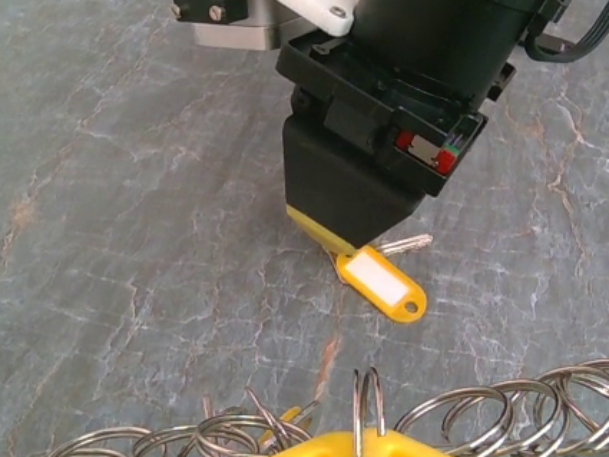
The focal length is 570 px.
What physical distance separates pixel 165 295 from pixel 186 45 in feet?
0.633

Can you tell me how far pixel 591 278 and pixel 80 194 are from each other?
26.0 cm

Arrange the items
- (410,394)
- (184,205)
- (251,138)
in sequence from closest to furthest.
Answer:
1. (410,394)
2. (184,205)
3. (251,138)

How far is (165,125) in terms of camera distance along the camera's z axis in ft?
1.085

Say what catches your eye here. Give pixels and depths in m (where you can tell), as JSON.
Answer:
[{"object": "keyring", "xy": [529, 407]}, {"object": "yellow key", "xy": [383, 287], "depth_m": 0.248}]

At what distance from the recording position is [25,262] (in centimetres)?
27.1

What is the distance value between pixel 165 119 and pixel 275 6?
136 mm

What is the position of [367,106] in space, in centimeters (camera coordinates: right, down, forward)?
(2.0, -3.8, 17.6)

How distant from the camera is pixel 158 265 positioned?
0.270m

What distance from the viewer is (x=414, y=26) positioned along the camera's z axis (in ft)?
0.589

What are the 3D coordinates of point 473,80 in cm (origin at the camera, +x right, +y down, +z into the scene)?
(5.7, -4.9, 18.7)

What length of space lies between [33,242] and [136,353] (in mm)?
82

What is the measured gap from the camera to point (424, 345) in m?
0.244

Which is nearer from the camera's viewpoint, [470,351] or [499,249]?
[470,351]

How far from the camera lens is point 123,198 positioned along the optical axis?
296 millimetres

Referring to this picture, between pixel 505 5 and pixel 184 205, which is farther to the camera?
pixel 184 205

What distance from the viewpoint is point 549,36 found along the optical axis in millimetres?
391

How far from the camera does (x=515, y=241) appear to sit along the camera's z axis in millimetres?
280
